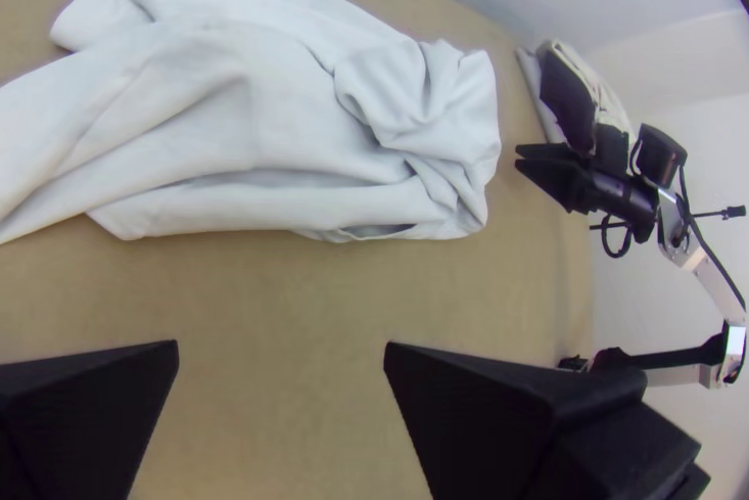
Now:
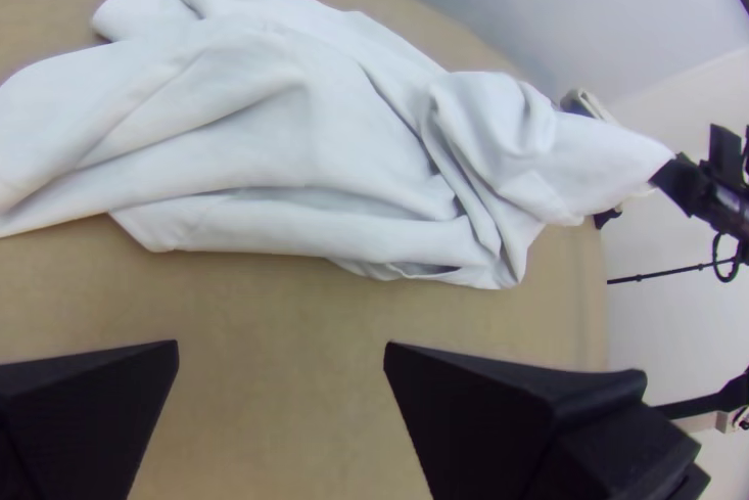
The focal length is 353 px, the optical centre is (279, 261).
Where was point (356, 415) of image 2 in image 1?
[324, 368]
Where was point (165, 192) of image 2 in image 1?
[130, 190]
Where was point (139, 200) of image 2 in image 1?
[109, 199]
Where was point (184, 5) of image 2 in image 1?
[135, 5]
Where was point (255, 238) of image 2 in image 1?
[212, 221]
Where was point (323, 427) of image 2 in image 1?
[294, 381]
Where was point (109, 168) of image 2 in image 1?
[80, 174]
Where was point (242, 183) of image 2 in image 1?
[196, 173]
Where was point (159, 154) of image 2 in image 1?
[122, 157]
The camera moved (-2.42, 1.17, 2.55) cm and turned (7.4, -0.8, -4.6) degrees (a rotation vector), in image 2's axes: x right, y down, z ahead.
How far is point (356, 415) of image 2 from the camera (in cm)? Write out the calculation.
In image 1: (324, 368)
Lens distortion: too large to triangulate
Depth ≈ 23.4 cm
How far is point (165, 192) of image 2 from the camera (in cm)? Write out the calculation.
In image 1: (130, 190)
Lens distortion: too large to triangulate
Depth ≈ 17.4 cm
